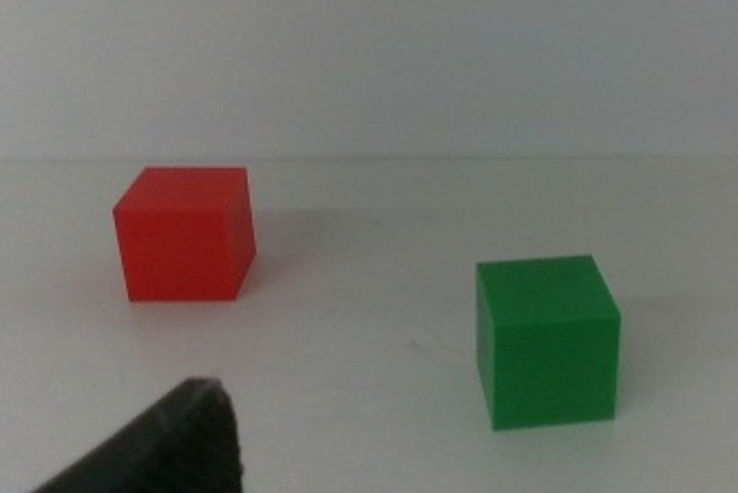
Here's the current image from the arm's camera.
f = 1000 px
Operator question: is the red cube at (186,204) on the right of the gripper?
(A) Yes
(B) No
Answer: B
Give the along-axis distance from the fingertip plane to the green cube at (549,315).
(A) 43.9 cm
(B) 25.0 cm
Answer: B
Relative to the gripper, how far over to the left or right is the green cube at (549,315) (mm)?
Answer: 14 mm right
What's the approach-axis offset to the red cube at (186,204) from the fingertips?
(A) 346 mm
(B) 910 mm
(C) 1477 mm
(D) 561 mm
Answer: A
